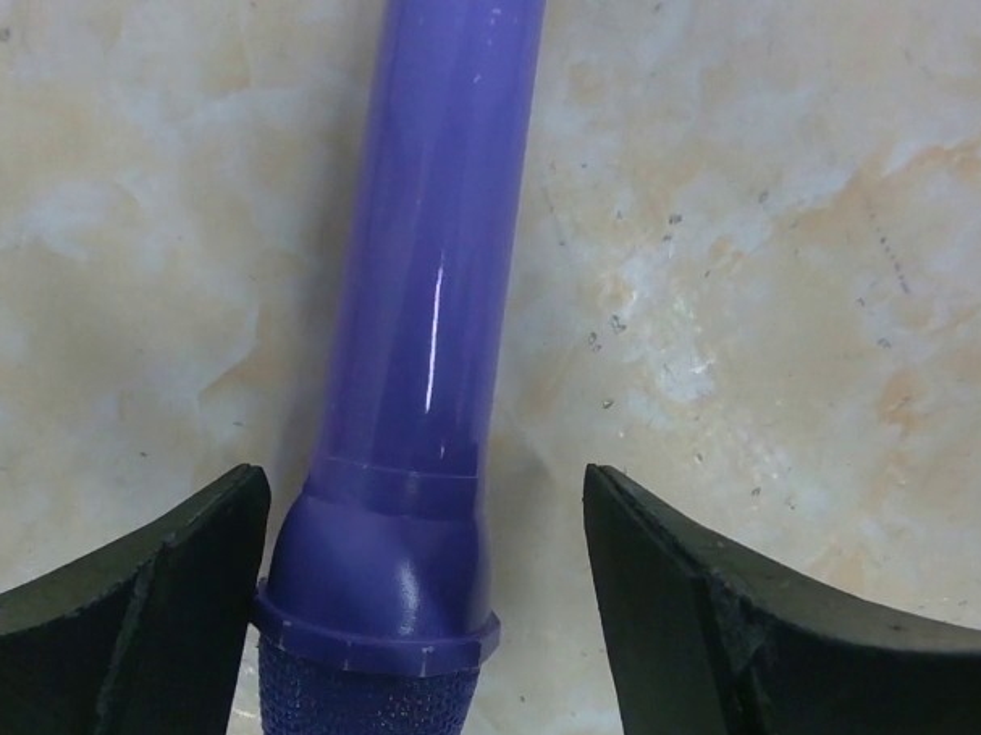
**Is the purple microphone at (377, 625) inside 18 mm of the manipulator's finger tips? Write 1 for yes and 0 for no.**
0

